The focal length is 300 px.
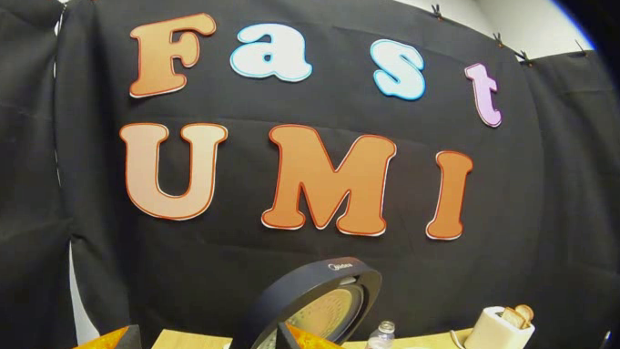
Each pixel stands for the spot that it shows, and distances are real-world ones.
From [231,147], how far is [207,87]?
0.22 m

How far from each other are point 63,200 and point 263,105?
2.454 feet

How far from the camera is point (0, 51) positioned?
39.2 centimetres

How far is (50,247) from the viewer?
0.58 metres

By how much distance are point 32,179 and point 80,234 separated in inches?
11.22

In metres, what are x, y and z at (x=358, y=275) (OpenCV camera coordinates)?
(0.068, 0.139, 0.349)

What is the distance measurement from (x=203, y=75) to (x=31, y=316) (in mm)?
970

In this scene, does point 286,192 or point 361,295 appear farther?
point 286,192

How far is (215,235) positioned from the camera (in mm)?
791

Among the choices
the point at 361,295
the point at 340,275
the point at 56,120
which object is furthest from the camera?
the point at 56,120

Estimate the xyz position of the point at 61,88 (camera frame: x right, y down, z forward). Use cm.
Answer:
(-78.5, -38.0, 68.3)

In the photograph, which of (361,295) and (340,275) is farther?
(361,295)

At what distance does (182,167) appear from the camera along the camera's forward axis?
0.77m

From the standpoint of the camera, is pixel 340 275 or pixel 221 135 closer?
pixel 340 275

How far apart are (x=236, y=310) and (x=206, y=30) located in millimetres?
1019

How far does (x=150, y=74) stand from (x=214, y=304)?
86.2cm

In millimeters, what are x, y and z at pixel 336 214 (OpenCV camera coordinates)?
(78, 126, 830)

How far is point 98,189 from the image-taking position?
757mm

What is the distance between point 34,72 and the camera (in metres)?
0.56

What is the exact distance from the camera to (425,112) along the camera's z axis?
0.89 m

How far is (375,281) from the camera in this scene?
0.39 metres

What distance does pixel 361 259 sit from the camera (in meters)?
0.84

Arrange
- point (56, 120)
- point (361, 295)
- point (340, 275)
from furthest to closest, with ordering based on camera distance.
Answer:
point (56, 120) → point (361, 295) → point (340, 275)
